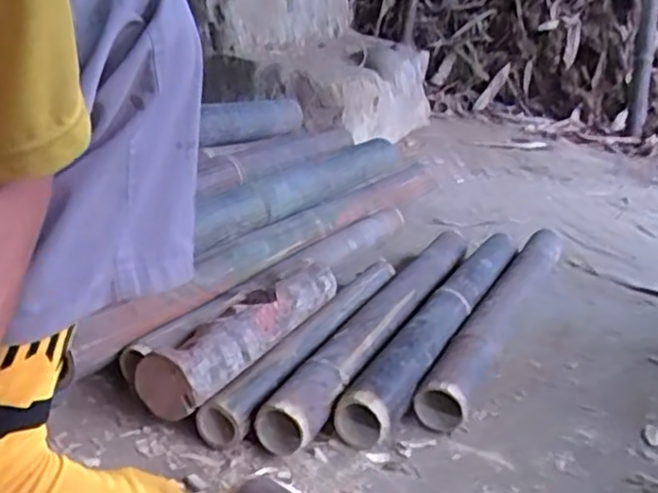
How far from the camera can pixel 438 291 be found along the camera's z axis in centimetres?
95.0

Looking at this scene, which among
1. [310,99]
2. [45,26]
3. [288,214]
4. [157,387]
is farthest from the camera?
[310,99]

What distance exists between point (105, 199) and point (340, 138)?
947 millimetres

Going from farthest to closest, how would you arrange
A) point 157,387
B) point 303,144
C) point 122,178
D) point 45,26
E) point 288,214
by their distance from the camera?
point 303,144
point 288,214
point 157,387
point 122,178
point 45,26

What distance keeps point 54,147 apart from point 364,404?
443 millimetres

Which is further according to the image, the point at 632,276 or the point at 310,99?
the point at 310,99

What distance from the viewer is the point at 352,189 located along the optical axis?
4.361ft

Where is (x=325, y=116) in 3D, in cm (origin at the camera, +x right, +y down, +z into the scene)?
(-0.9, -33.0, 176.4)

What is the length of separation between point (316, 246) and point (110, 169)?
2.040 ft

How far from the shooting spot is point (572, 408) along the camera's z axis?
83.7cm

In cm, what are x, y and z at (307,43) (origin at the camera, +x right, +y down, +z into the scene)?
(-6.8, -64.7, 221.7)

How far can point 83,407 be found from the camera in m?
0.711

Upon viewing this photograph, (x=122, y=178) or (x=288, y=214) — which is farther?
(x=288, y=214)

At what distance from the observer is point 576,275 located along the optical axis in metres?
1.329

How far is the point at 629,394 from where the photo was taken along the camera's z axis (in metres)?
0.867

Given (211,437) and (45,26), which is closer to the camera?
(45,26)

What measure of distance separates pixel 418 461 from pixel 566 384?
0.932 ft

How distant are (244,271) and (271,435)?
29.6 cm

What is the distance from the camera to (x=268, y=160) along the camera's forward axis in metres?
1.173

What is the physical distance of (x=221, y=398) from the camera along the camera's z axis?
668mm

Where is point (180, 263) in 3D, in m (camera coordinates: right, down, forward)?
(-0.123, 0.014, 0.570)

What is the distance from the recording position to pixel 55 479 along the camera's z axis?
1.696ft

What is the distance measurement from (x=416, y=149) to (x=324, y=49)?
1.404 feet
